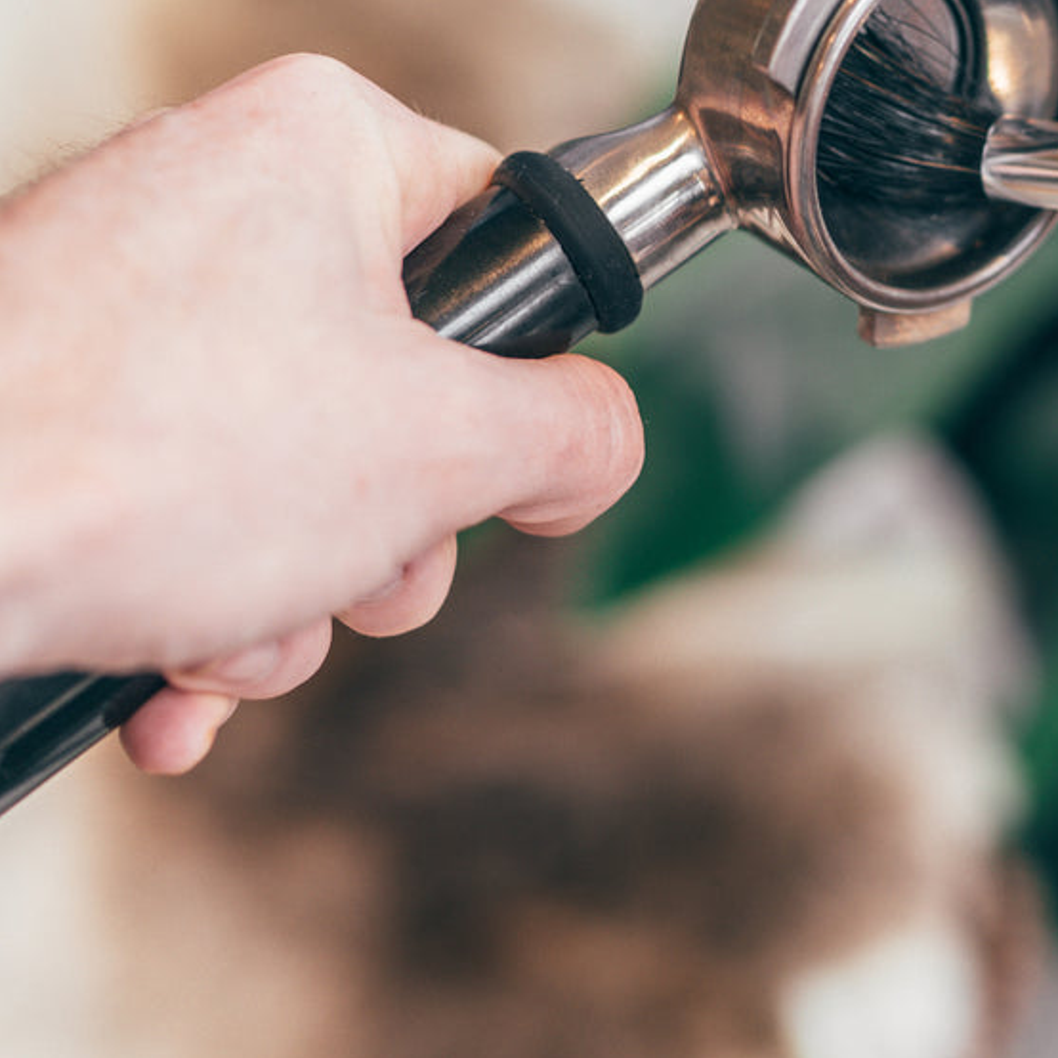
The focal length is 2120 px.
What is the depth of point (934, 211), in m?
0.413
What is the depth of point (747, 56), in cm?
36.6
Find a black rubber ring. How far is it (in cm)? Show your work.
Location: (577, 233)
Edge pixels: (520, 153), (636, 317)
Apparent span = sqrt((636 - 520)^2 + (317 - 153)^2) = 201 px
Real span: about 3.5 cm
Depth = focal length * real span / apparent span = 2120 * 3.5 / 201 = 36.9 cm
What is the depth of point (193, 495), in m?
0.333
